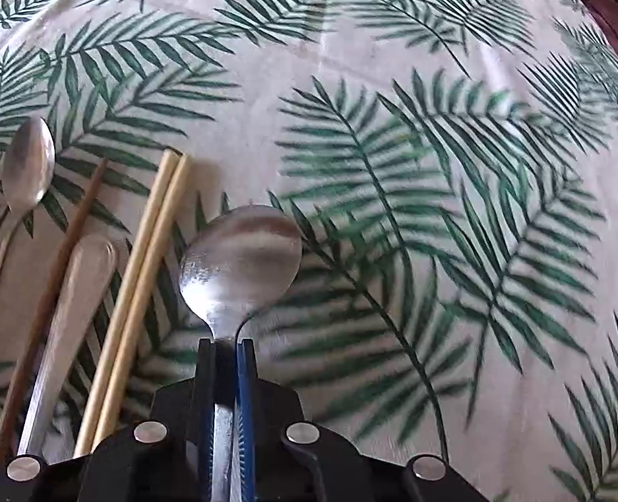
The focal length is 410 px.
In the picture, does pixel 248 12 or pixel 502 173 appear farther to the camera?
pixel 248 12

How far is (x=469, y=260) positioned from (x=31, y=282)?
0.18m

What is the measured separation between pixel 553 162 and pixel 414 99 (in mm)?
87

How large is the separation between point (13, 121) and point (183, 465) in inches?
7.69

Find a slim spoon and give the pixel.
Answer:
[27, 175]

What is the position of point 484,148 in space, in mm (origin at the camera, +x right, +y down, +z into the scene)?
(90, -50, 188)

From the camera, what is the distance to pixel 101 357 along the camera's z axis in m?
0.12

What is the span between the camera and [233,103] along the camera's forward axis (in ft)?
0.59

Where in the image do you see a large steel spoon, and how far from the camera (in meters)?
[241,254], 0.138 meters

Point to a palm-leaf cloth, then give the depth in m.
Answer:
[426, 105], 0.196 m

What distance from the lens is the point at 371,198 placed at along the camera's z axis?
0.545 ft

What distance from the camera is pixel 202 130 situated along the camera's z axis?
0.17 meters

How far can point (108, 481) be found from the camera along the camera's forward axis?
5.9 cm

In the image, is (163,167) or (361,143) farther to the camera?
(361,143)

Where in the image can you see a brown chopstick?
(47, 302)

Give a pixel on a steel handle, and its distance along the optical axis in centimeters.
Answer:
[70,330], 12.5 centimeters

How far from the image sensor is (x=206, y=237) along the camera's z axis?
5.57 inches

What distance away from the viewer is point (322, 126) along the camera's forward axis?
7.09 inches

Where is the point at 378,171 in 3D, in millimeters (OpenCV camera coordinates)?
(31, -34, 173)

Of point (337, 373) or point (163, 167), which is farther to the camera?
point (163, 167)

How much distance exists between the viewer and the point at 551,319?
0.503 feet
